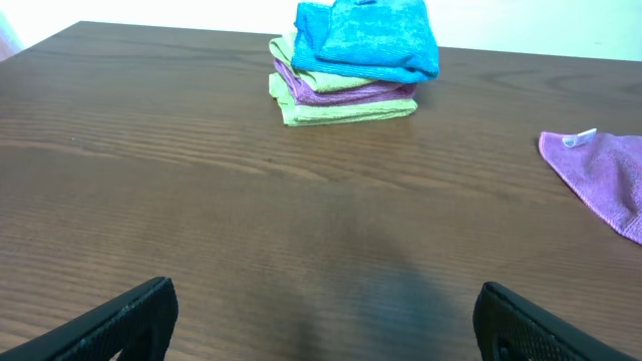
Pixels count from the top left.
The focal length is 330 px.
Q1. How far should you strafe to line up with the purple cloth at (598, 166)?
A1. Right: 27.3cm

Q2. How far should you strafe to line up with the small white tag at (574, 140)?
A2. Right: 27.5cm

Q3. vertical gripper-frame offset to the yellow-green cloth at (324, 83)?
A3. Up: 1.5cm

Q4. Compute the distance along the gripper's forward axis from the finger tips to the purple cloth at (598, 166).
A4. 22.4cm

